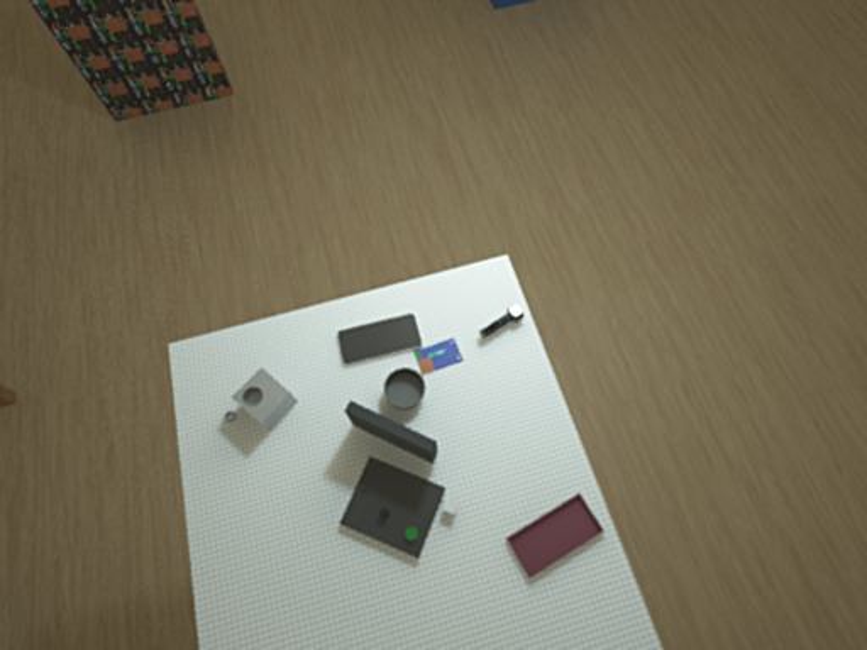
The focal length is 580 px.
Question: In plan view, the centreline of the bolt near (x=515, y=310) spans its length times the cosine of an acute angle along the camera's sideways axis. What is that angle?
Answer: 34 deg

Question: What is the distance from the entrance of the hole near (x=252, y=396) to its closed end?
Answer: 1 inch

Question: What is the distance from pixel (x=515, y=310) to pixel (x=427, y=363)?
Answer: 8 inches

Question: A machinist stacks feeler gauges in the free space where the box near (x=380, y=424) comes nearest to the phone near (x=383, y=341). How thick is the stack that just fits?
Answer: 4 inches

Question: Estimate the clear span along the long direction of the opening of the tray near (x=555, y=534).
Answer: 6 inches

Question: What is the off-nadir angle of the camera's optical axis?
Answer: 24 deg

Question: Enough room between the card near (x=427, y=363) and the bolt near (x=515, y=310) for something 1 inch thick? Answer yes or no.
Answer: yes

